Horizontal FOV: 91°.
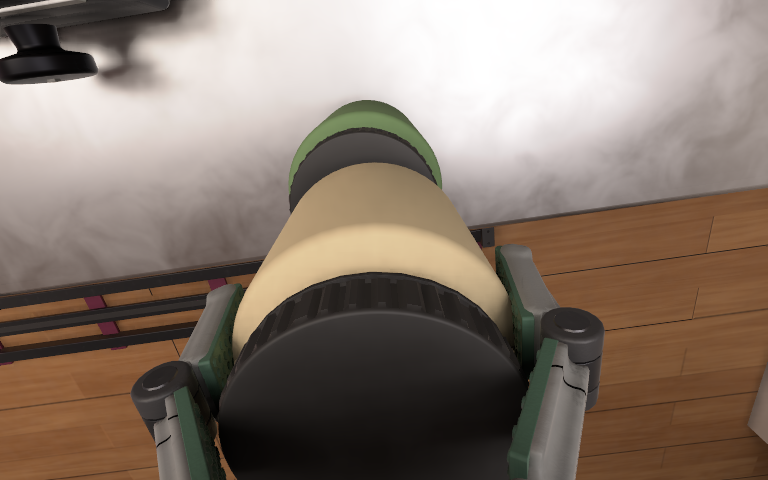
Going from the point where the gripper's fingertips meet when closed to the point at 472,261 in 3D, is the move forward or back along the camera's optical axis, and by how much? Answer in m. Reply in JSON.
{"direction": "back", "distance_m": 0.040}

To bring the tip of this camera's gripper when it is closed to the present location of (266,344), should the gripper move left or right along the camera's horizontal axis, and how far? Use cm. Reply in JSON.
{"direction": "left", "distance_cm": 2.2}

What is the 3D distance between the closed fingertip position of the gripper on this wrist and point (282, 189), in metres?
0.248

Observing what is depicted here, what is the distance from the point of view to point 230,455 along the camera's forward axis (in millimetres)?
103

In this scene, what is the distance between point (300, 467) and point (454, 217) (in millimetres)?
100

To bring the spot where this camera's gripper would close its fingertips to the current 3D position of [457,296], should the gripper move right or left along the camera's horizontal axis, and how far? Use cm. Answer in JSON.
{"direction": "right", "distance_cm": 2.5}

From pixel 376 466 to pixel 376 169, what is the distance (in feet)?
0.401

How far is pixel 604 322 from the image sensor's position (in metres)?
1.447

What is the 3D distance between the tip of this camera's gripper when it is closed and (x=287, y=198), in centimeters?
24.8

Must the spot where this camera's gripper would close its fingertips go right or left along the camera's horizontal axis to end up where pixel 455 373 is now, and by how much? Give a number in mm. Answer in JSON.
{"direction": "right", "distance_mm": 23}

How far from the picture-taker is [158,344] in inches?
56.55

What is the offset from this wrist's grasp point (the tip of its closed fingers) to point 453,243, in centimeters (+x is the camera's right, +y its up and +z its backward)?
(2.7, 2.2, 3.9)

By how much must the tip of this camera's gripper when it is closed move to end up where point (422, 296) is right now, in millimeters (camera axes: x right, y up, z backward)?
(15, 9, 61)

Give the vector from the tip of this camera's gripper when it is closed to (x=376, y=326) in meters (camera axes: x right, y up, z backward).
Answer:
(0.004, 0.003, 0.069)

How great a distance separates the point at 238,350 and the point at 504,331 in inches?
3.38

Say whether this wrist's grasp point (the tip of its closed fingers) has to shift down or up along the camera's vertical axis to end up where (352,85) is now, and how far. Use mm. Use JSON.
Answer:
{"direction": "up", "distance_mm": 161}

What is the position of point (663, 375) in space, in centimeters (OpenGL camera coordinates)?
(114.2, -55.3, -155.8)

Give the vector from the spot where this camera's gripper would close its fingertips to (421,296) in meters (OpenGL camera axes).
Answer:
(0.015, 0.009, 0.062)

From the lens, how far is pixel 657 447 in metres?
1.725

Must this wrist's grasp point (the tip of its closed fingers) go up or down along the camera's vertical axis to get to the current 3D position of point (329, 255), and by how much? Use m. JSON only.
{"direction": "up", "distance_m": 0.019}
